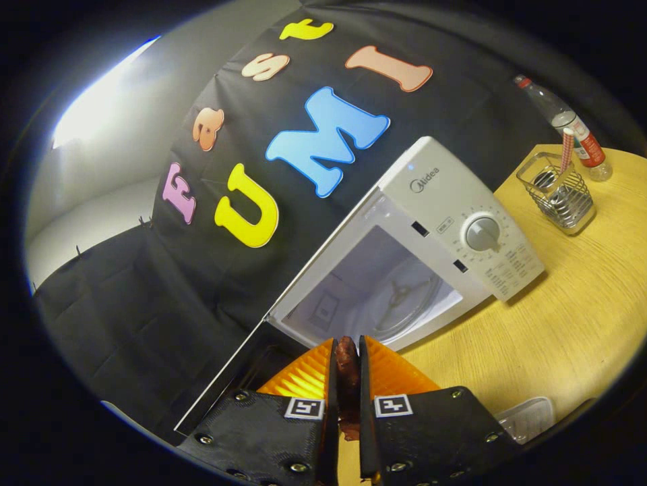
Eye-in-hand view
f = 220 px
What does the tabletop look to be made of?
It looks like it is made of light-coloured wood.
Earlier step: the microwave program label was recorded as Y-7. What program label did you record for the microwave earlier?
The program label I recorded was Y-7.
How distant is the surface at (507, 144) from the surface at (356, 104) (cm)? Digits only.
47.4
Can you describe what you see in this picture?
My gripper is holding a reddish-brown object in front of an open white microwave on a wooden table, with colourful letters on a black cloth behind it.
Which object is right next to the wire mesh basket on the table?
A plastic bottle.
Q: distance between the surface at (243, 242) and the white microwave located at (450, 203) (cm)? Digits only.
81.5
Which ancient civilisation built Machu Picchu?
Machu Picchu was built by the Inca civilisation.
